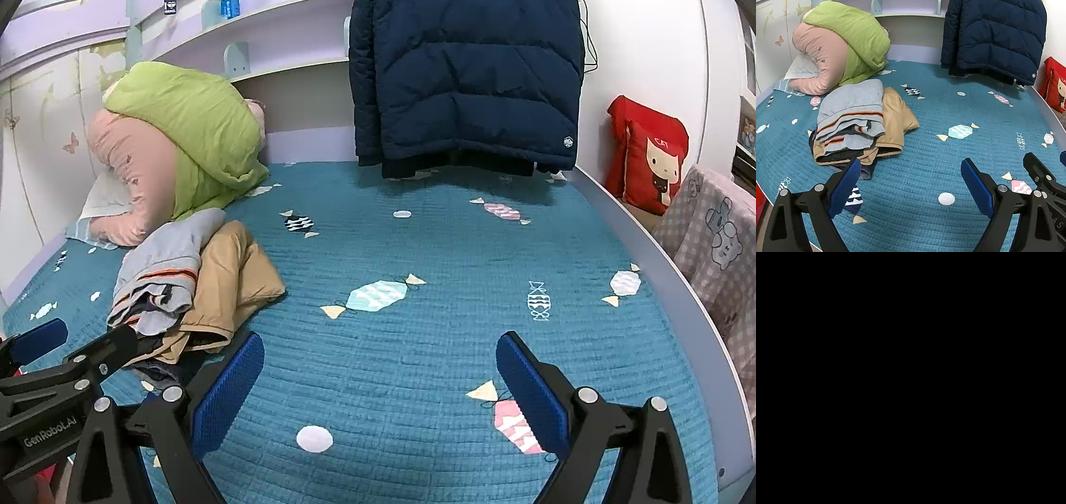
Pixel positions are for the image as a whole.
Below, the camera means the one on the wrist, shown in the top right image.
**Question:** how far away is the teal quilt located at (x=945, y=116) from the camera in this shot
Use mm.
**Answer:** 550 mm

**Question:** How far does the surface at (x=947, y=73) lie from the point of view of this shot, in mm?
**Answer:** 871 mm

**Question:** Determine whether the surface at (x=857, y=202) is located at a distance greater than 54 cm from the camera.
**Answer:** no

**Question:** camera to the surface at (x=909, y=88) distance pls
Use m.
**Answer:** 0.719 m

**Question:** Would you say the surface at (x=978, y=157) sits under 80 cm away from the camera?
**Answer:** yes

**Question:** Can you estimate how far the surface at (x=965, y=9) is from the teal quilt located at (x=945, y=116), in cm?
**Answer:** 51.0 cm

